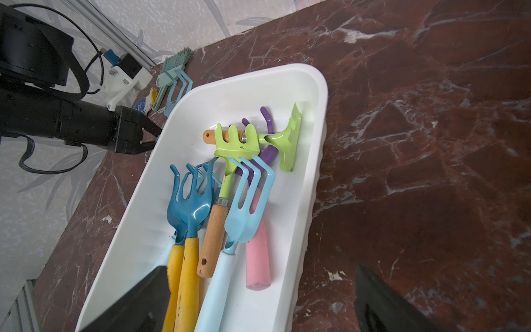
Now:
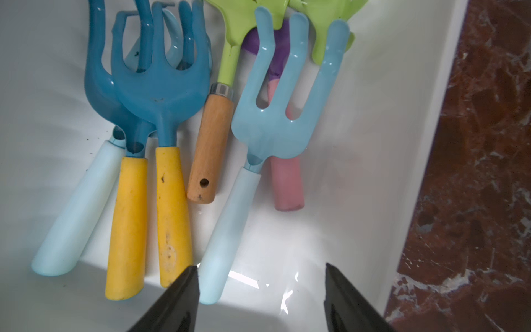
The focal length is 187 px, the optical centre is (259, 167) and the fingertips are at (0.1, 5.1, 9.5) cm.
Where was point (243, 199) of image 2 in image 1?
[221, 275]
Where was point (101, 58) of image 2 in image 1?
[176, 195]
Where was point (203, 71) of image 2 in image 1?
[209, 193]
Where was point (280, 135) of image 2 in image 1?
[245, 225]
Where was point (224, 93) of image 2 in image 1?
[220, 203]
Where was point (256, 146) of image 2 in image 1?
[234, 234]
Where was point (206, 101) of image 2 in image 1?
[211, 209]
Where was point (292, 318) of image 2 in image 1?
out of view
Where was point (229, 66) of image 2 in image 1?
[224, 187]
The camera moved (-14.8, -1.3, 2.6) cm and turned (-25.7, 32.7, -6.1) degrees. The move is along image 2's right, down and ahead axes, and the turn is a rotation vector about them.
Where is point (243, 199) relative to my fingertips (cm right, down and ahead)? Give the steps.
In image 1: (221, 275)
Lens distortion: small
Corrected for the turn = (221, 275) rotated by (25.7, -32.7, 6.1) degrees = (86, 186)
Disparity in x = 86 - 243 = -157 px
Pixels from centre = 86 - 259 = -173 px
Depth = (focal length × move right - pixels from centre × move ahead) / disparity = (187 × (-14.8) - (-173) × 2.6) / (-157) = (-2767.6 - (-449.8)) / (-157) = -2317.8 / (-157) = 14.8 cm
Right of the camera = (x - centre x) × depth / focal length = (243 - 259) × 14.8 / 187 = -1.3 cm
Down from the camera = (y - centre y) × depth / focal length = (199 - 167) × 14.8 / 187 = 2.5 cm
Offset = (right, down, depth) - fingertips = (-1.3, 2.5, 14.8) - (0.1, 5.1, 9.5) = (-1.4, -2.6, 5.3) cm
Between the fingers? no
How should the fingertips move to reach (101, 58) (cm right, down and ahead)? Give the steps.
In image 1: (176, 195)
Lens distortion: small
Corrected for the turn = (176, 195) rotated by (25.7, -32.7, 6.1) degrees = (-41, 70)
Disparity in x = -41 - 101 = -142 px
Pixels from centre = -41 - 259 = -300 px
Depth = (focal length × move right - pixels from centre × move ahead) / disparity = (187 × (-14.8) - (-300) × 2.6) / (-142) = (-2767.6 - (-780)) / (-142) = -1987.6 / (-142) = 14.0 cm
Right of the camera ≈ -11.9 cm
Down from the camera ≈ -7.7 cm
Offset = (right, down, depth) - fingertips = (-11.9, -7.7, 14.0) - (0.1, 5.1, 9.5) = (-12.0, -12.8, 4.5) cm
Between the fingers? no
